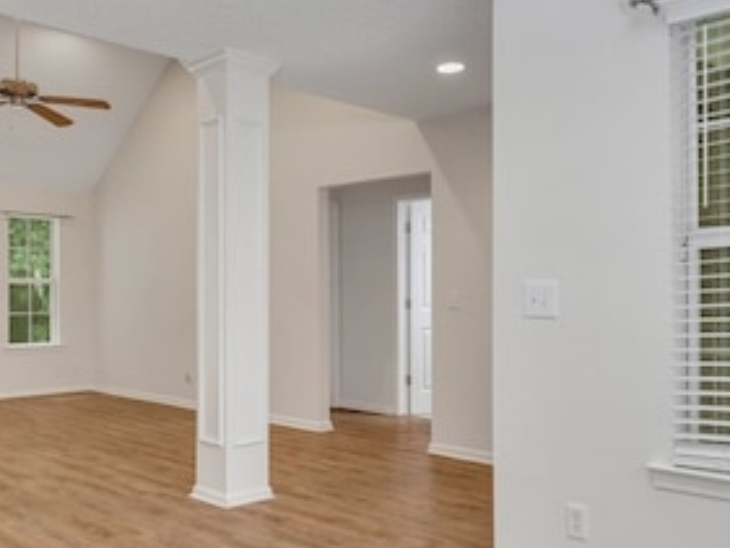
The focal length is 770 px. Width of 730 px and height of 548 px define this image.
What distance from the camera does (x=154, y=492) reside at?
445 cm

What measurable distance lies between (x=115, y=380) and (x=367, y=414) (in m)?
3.34

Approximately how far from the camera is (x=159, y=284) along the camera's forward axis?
8.48 meters

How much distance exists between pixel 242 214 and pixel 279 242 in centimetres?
288

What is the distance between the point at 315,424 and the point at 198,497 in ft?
8.05

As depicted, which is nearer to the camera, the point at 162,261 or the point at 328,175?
the point at 328,175

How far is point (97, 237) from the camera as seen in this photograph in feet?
31.1

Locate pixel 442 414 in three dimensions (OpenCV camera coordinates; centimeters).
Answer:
(58, 106, 575)

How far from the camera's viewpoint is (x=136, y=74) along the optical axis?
8.32 meters

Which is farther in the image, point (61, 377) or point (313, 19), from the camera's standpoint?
point (61, 377)

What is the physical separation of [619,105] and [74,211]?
7.98 metres

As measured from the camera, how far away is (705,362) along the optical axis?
8.35 ft

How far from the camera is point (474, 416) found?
18.3 feet

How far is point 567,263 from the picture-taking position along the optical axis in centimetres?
279

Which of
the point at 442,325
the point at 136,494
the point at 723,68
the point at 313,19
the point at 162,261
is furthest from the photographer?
the point at 162,261

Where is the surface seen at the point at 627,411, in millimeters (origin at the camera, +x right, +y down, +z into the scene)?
(890, 473, 2632)

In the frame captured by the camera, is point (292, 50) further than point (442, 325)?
No

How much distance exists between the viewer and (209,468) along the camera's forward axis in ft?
14.0

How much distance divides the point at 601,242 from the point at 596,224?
67 millimetres

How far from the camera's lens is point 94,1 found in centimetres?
343

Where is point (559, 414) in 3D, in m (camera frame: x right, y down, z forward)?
(0.70, 0.51, 2.80)

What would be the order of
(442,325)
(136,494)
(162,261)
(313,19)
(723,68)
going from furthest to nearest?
(162,261) > (442,325) > (136,494) > (313,19) > (723,68)

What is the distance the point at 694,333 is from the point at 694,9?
104cm
